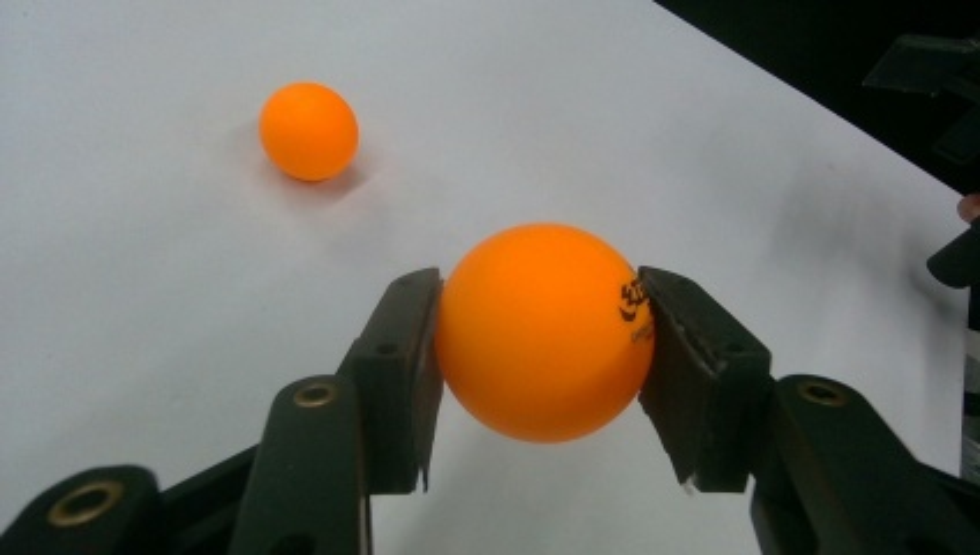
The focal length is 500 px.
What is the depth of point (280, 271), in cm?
19.5
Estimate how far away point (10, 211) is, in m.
0.178
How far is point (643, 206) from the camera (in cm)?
28.1
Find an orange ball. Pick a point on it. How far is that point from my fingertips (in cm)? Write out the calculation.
Where the fingertips would meet: at (533, 311), depth ≈ 11.4 cm
Orange ball: at (308, 121), depth ≈ 19.8 cm
Forward = object depth − fingertip depth = 19.8 − 11.4 = 8.4 cm
Right of the fingertips ≈ -8.2 cm
Down from the fingertips ≈ -7.0 cm
Distance = √(forward² + right² + down²) = √(8.4² + (-8.2)² + (-7.0)²) = 13.7 cm
